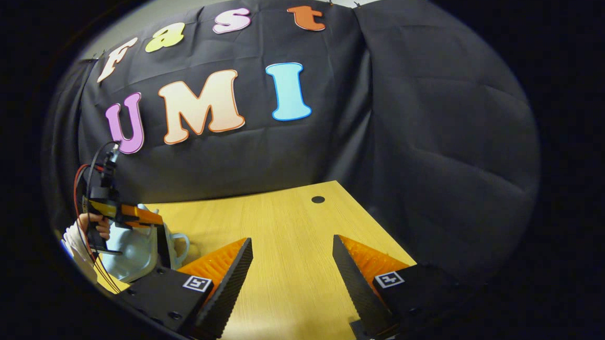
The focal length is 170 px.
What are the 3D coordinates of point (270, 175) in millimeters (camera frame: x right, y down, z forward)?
(-148, 29, 762)

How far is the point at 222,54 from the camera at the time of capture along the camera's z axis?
0.548 metres

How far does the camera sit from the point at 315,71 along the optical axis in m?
0.693

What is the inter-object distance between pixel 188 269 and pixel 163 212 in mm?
800

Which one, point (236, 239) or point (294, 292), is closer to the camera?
point (294, 292)

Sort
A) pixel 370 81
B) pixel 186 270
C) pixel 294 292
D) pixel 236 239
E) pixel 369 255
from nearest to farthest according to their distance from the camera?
pixel 186 270
pixel 369 255
pixel 294 292
pixel 236 239
pixel 370 81

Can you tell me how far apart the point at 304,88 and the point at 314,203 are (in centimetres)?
58.9

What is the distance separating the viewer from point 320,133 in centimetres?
77.1

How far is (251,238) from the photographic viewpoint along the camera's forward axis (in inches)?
19.19

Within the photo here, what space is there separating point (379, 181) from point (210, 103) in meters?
0.998

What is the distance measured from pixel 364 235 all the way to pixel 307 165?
1.518 feet

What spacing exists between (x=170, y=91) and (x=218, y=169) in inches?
19.24

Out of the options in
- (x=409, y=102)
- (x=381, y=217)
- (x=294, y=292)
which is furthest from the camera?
(x=381, y=217)

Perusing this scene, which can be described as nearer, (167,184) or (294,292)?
(294,292)

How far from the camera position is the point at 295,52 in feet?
2.119

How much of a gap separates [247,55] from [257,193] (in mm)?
783

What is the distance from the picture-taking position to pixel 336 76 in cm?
72.0

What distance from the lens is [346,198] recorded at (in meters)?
0.700

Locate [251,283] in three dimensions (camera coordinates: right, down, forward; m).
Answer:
(-0.120, 0.324, 0.314)

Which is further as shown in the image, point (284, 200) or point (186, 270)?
point (284, 200)

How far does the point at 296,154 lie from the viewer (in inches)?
30.15

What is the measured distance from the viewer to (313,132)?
2.489 feet

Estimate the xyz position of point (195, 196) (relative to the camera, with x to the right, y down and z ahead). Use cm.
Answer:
(-52.2, 15.2, 68.9)
